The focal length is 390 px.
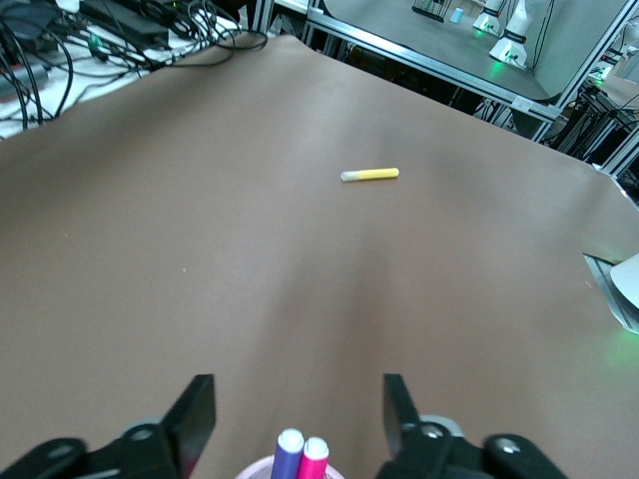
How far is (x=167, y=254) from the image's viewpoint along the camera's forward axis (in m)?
0.45

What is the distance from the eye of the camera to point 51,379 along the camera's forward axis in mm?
313

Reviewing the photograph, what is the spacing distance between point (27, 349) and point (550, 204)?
979 millimetres

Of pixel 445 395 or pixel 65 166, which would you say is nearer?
pixel 445 395

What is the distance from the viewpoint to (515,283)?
24.06 inches

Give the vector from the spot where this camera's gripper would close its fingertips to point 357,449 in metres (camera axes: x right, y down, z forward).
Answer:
(0.042, 0.123, 0.181)

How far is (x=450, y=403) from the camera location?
0.41m

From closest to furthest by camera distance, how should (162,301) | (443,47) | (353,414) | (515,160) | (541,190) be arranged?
(353,414) → (162,301) → (541,190) → (515,160) → (443,47)

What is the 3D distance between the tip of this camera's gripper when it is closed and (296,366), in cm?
23.2

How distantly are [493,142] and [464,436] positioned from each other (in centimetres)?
93.6

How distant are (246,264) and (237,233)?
0.06m

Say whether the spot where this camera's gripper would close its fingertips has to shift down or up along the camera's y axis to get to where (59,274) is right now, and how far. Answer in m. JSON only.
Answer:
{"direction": "up", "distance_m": 0.031}

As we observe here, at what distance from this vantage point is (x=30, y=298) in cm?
35.8

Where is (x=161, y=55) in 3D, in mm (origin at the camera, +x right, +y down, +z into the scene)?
(-358, -418, 850)

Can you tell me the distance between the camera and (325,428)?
35.0 cm

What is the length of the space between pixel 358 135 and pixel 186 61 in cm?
43.2

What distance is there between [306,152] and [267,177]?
0.430 ft

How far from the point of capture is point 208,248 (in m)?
0.47

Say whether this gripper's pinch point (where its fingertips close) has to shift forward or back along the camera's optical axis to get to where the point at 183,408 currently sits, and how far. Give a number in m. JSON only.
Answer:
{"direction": "back", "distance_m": 0.038}

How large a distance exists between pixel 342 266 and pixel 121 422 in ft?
1.00

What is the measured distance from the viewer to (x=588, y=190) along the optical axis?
40.96 inches

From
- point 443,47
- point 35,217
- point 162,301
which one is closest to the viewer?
point 162,301

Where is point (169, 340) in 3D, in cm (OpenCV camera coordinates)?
(-14.7, 9.3, 36.8)

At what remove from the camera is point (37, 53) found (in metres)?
0.68

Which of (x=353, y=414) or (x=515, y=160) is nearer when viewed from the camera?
(x=353, y=414)

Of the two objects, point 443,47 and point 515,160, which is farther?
point 443,47

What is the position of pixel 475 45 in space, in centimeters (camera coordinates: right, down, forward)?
(97.6, -126.7, 244.7)
